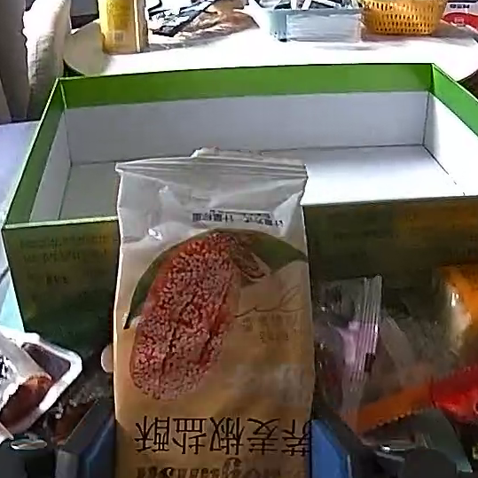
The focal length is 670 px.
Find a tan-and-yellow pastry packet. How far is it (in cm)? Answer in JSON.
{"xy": [216, 360], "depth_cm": 14.7}
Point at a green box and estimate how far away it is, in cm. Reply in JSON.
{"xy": [438, 236], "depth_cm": 29.7}
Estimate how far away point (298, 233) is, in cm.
16.3
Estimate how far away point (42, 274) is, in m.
0.293
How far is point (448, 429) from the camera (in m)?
0.248
